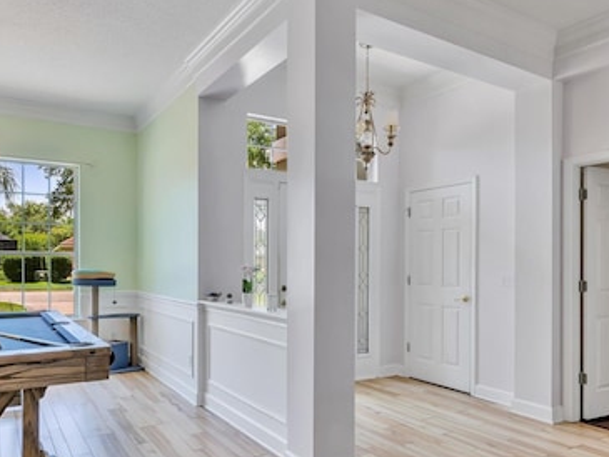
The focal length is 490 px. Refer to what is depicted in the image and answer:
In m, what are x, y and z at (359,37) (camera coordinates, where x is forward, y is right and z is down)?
(3.40, 0.35, -1.26)

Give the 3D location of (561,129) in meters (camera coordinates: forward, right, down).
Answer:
(4.23, 2.08, -0.79)

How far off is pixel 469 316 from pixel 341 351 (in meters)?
2.41

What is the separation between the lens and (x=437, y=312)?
5.10m

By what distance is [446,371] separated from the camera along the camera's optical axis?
4943 mm

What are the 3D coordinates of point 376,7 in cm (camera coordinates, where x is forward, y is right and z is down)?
(311, 42, -133)

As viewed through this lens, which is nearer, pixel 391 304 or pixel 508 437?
pixel 508 437

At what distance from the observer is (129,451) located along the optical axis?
10.0 ft

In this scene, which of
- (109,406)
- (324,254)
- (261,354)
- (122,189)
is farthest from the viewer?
(122,189)

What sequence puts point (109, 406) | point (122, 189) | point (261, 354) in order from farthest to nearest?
point (122, 189) → point (109, 406) → point (261, 354)

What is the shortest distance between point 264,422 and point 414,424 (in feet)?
4.11

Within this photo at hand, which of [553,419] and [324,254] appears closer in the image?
[324,254]

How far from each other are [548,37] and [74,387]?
524 centimetres

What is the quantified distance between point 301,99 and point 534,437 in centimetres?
292

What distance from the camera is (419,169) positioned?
5.43 metres

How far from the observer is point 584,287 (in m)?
4.10

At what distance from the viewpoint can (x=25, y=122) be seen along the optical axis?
5366 millimetres

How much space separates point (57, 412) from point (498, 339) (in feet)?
12.8

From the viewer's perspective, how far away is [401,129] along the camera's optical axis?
5679 millimetres

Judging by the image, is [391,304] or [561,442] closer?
[561,442]

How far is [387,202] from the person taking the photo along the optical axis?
5.53 metres

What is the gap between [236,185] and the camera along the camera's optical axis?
4.51 metres

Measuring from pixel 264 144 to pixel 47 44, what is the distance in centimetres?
216
